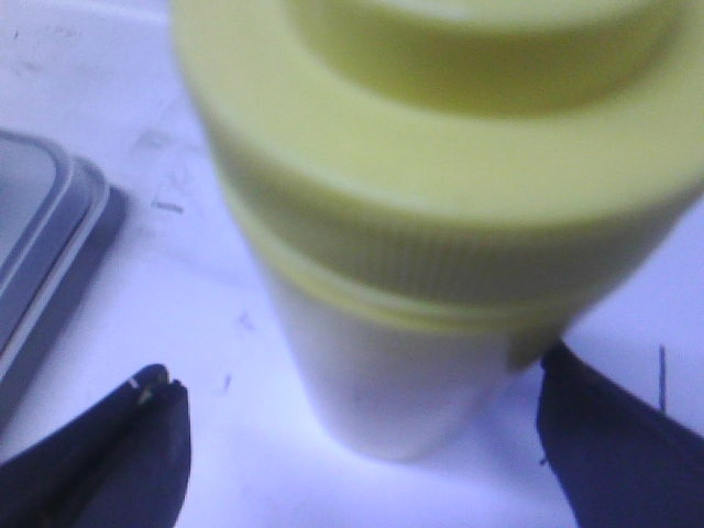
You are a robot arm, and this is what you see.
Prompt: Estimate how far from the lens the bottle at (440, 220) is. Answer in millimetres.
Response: 66 mm from the camera.

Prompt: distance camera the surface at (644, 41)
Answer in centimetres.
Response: The camera is 7.0 cm from the surface at (644, 41).

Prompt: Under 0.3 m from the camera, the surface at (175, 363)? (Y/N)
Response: Y.

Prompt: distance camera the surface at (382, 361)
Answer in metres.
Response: 0.099 m or so.

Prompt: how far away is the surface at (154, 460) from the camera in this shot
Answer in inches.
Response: The depth is 4.0 in.

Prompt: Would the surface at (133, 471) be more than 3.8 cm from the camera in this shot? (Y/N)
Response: Y.

